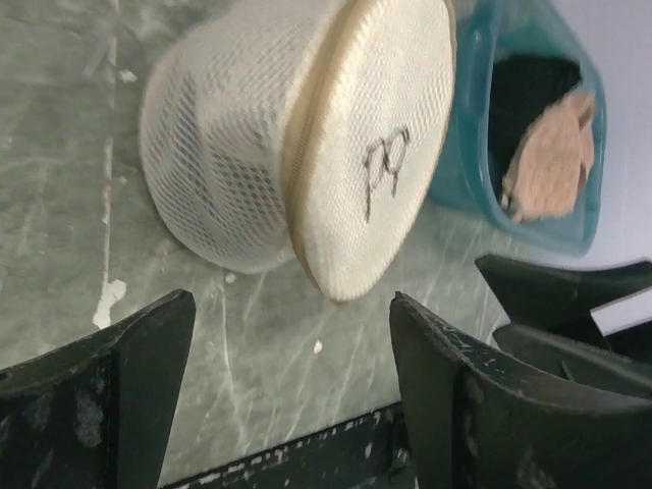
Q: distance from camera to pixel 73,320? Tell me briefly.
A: From where the picture was taken, pixel 73,320 is about 23.6 centimetres away.
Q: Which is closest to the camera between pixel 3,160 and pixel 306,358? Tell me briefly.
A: Out of pixel 3,160 and pixel 306,358, closest to the camera is pixel 3,160.
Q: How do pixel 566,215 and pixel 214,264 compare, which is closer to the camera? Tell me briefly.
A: In the comparison between pixel 566,215 and pixel 214,264, the closer to the camera is pixel 214,264.
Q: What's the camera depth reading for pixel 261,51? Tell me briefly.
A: The z-distance from the camera to pixel 261,51 is 15.7 centimetres.
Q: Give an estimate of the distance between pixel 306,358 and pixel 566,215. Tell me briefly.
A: Taking depth into account, pixel 306,358 and pixel 566,215 are 45.0 centimetres apart.
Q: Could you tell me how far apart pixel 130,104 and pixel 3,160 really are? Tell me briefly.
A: As the crow flies, pixel 130,104 to pixel 3,160 is 7.4 centimetres.
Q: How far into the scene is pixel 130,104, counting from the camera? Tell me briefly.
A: The depth of pixel 130,104 is 25.2 centimetres.
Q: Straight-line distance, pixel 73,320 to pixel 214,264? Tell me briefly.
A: The distance of pixel 73,320 from pixel 214,264 is about 9.2 centimetres.
